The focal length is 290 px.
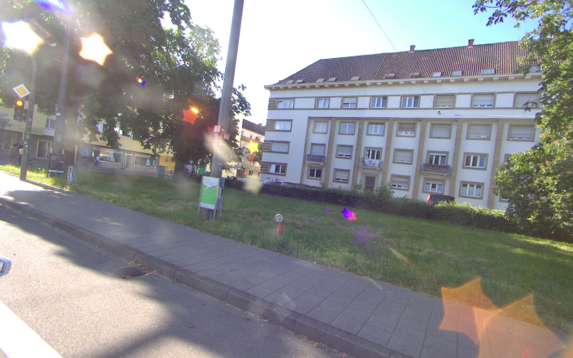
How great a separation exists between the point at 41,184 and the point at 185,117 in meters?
12.2

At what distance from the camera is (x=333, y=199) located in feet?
73.0

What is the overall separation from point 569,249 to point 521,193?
647 cm

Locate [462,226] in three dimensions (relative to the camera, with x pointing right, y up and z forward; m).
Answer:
(10.50, -2.27, 17.68)

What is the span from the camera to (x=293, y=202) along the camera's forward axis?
1941 centimetres

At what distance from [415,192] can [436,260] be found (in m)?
30.2

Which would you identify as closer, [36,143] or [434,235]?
[434,235]

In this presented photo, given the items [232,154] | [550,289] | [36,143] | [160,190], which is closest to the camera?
[550,289]

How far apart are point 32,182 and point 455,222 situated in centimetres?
2192

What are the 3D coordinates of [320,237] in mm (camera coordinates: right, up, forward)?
(898, -1319, 8032)

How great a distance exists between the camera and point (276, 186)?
24.8 metres

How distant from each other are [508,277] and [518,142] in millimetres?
31936

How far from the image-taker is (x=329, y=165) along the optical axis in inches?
1563

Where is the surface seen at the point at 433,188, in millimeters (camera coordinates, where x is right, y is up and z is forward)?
(16886, -169, 34130)

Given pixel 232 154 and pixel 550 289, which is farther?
pixel 232 154

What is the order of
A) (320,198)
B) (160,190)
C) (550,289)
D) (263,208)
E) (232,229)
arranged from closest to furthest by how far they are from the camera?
(550,289), (232,229), (263,208), (160,190), (320,198)

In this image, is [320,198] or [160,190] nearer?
[160,190]

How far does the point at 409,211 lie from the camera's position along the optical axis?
64.4 feet

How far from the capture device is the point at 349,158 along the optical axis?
38.7 meters

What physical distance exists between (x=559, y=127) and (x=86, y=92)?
2098cm

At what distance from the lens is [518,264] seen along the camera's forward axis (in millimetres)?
7077

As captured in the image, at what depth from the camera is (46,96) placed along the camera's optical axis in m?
19.5

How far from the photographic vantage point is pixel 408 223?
14885mm
